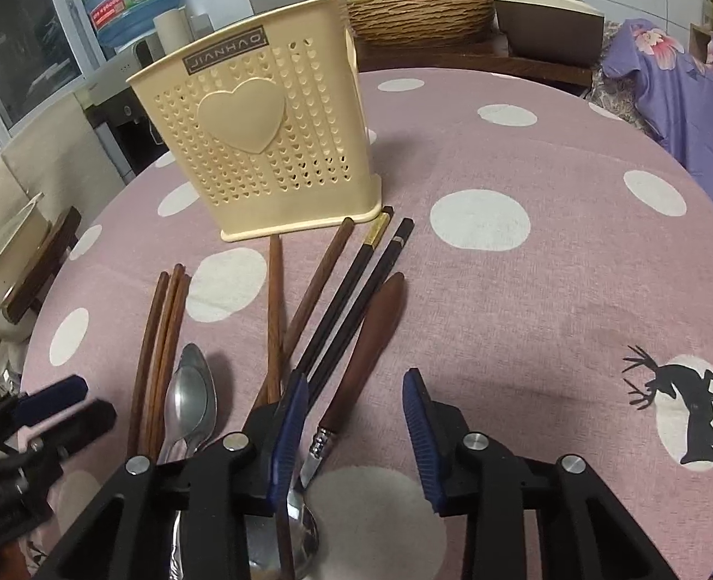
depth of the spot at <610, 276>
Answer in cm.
16.4 cm
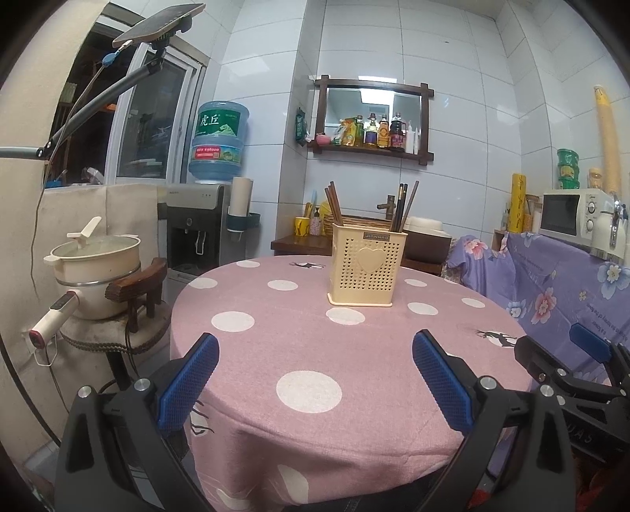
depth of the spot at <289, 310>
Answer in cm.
43.1 cm
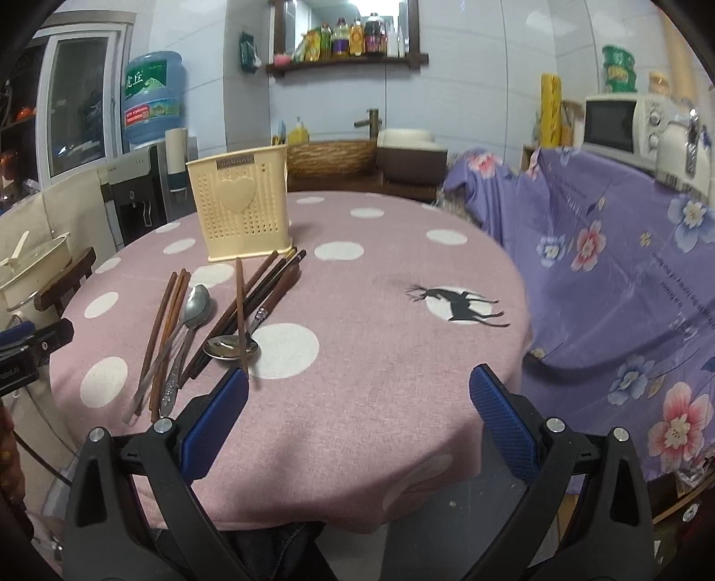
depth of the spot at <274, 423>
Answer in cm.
16.1 cm
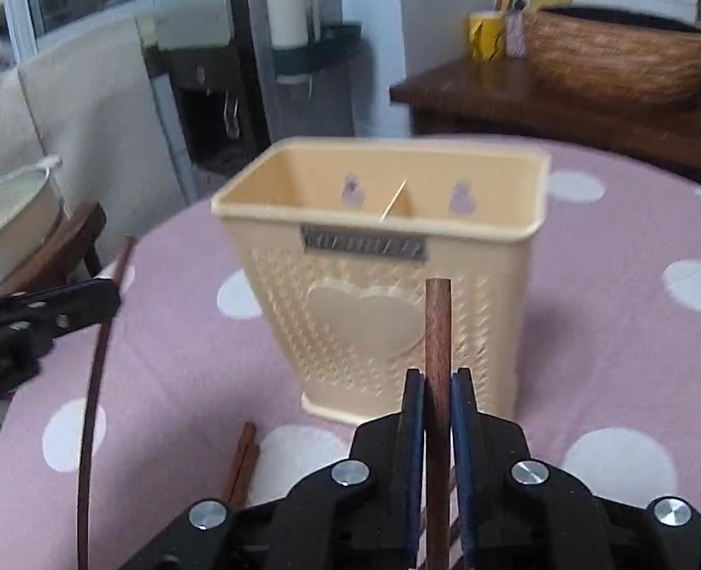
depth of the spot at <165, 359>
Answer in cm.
35.8 cm
